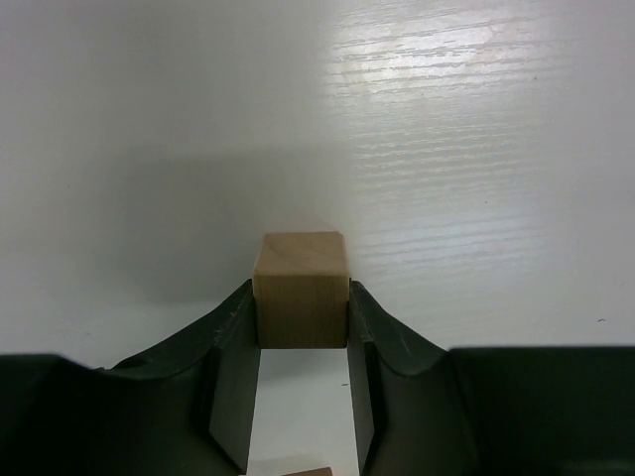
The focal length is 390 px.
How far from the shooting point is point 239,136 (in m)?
0.13

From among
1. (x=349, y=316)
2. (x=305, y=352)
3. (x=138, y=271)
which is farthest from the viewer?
(x=305, y=352)

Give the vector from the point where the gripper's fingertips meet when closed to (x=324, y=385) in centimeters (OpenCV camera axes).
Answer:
(0.8, 4.7, 2.4)

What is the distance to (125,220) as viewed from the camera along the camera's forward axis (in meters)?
0.14

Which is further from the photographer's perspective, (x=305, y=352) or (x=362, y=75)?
(x=305, y=352)

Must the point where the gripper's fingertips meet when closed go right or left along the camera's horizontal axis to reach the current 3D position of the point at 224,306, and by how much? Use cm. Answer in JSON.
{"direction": "left", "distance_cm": 2.0}

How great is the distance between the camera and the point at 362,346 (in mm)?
83

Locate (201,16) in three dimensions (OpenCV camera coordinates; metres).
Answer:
(-0.035, -0.065, 0.112)

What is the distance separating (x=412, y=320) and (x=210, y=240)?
0.289ft

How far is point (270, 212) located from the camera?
0.454 ft

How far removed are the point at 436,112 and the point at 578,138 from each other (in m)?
0.05

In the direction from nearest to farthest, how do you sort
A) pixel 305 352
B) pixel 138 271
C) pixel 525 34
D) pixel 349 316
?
pixel 349 316 < pixel 525 34 < pixel 138 271 < pixel 305 352

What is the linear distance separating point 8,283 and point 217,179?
3.45 inches

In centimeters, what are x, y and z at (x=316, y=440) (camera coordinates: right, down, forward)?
(-0.3, 9.8, 18.7)

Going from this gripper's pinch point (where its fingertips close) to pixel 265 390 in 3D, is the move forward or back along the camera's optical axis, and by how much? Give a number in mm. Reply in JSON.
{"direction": "back", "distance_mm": 41}

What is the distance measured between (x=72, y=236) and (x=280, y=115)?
85 mm

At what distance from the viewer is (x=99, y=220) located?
0.13 m

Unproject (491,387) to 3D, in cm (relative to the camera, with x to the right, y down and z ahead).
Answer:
(1.4, 1.2, 3.2)

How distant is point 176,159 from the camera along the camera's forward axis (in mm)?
128

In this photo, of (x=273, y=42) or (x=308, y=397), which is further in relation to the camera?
(x=308, y=397)

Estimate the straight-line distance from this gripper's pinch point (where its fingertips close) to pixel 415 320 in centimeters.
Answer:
5.1

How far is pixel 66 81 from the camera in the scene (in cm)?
11.6

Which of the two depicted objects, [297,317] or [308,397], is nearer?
[297,317]

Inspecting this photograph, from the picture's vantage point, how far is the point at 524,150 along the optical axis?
137 millimetres

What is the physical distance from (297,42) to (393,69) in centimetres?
3.1

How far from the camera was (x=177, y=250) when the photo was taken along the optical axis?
14.1 cm

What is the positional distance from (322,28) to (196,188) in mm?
65
